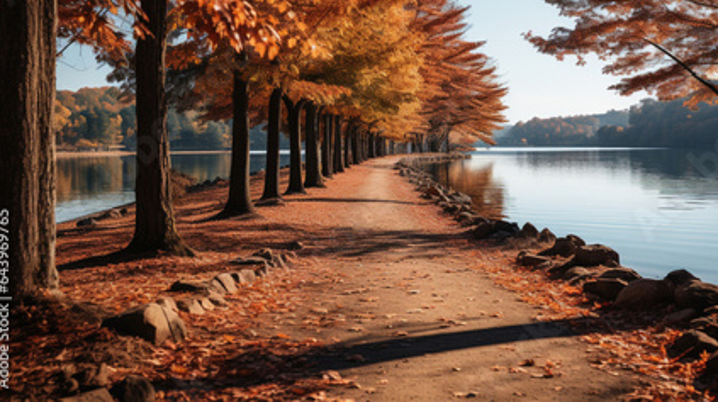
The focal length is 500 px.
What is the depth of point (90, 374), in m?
3.61
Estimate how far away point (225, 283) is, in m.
6.70
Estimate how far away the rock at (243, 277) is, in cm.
723.2
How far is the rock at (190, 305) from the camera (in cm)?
562.5
